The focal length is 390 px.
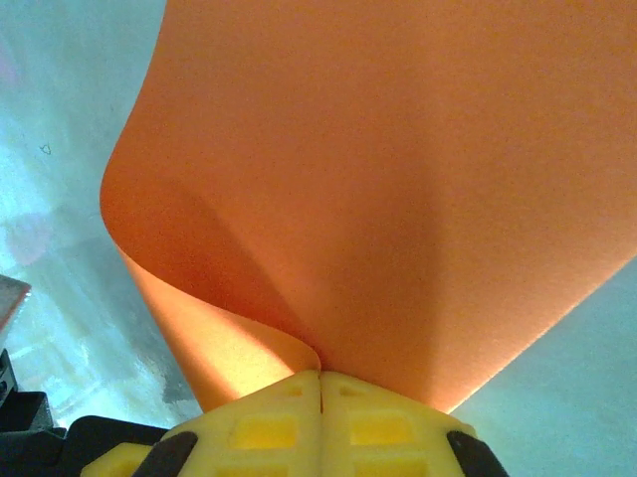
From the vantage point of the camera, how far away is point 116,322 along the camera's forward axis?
0.476 ft

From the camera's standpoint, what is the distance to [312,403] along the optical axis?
73 millimetres

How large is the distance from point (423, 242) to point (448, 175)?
0.040 feet

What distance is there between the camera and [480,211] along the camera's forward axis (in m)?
0.060

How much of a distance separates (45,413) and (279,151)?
13.4 cm

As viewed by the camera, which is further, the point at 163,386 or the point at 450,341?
the point at 163,386

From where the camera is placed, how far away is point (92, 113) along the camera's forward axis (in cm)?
11.5

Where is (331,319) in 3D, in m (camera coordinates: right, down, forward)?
(0.003, 0.016, 0.083)

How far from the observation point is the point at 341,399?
74mm

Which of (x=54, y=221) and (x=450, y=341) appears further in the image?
(x=54, y=221)

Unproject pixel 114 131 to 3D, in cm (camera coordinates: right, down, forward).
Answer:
(-5.8, -3.2, 11.1)

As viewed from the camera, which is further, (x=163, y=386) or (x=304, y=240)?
(x=163, y=386)

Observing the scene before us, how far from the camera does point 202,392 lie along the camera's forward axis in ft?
0.398

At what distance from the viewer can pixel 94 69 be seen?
0.353ft

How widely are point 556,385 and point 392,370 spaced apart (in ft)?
0.094

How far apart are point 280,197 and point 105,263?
0.090 metres

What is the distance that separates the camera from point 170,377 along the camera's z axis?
0.134 metres

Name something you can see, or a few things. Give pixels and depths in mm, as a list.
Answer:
- sheet (379, 180): 68 mm
